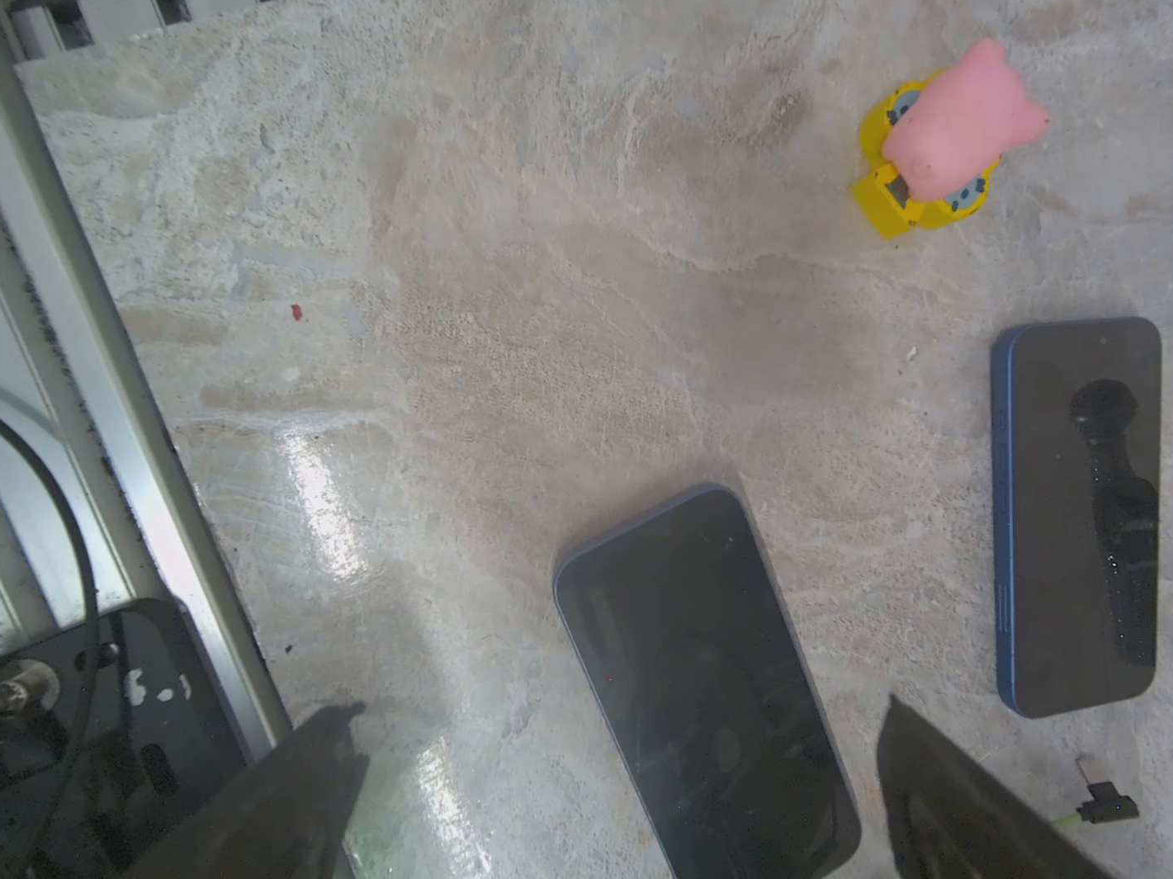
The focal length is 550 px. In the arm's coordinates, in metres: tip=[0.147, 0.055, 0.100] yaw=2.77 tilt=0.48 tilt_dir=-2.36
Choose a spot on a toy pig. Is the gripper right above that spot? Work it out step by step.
Toy pig: at (975, 117)
Where the gripper would land: (571, 561)
Offset right in the image ≈ 0.119 m
Offset up in the image ≈ 0.129 m
Image right, in the arm's axes = (cos(yaw), sin(yaw)) = (cos(2.77), sin(2.77)) = (-0.932, 0.363)
Image up, in the arm's axes = (-sin(yaw), cos(yaw)) = (-0.363, -0.932)
Move = offset right * image right + offset up * image up = 0.119 * (-0.932, 0.363) + 0.129 * (-0.363, -0.932) = (-0.158, -0.077) m
New position = tip + move = (0.147, 0.055) + (-0.158, -0.077) = (-0.011, -0.022) m
Distance to move = sqrt((-0.158)^2 + (-0.077)^2) = 0.176 m
Lined up (within 0.02 m)? 0.176 >= 0.02, so no
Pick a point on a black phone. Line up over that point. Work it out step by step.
Black phone: at (667, 598)
Where the gripper would land: (571, 561)
Offset right in the image ≈ 0.031 m
Offset up in the image ≈ -0.013 m
Image right, in the arm's axes = (cos(yaw), sin(yaw)) = (cos(2.77), sin(2.77)) = (-0.932, 0.363)
Image up, in the arm's axes = (-sin(yaw), cos(yaw)) = (-0.363, -0.932)
Move = offset right * image right + offset up * image up = 0.031 * (-0.932, 0.363) + (-0.013) * (-0.363, -0.932) = (-0.024, 0.023) m
New position = tip + move = (0.147, 0.055) + (-0.024, 0.023) = (0.123, 0.078) m
Distance to move = sqrt((-0.024)^2 + 0.023^2) = 0.033 m
Lined up before moving (within 0.02 m)? 0.033 >= 0.02, so no
